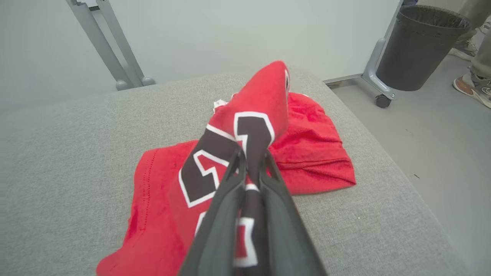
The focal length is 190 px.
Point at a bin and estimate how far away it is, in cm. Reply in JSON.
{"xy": [425, 46], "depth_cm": 72.6}
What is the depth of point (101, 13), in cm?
48.9
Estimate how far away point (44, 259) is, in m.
0.174
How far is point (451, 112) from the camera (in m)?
0.824
